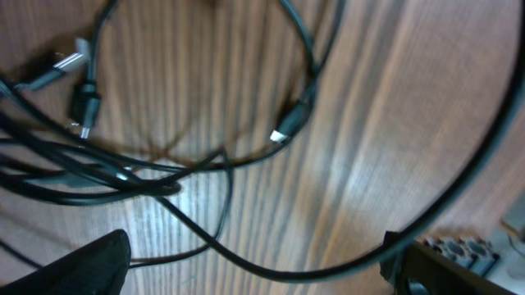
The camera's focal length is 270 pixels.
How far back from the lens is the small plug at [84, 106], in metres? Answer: Depth: 0.131 metres.
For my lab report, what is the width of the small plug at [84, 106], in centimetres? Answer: About 1.4 centimetres across.
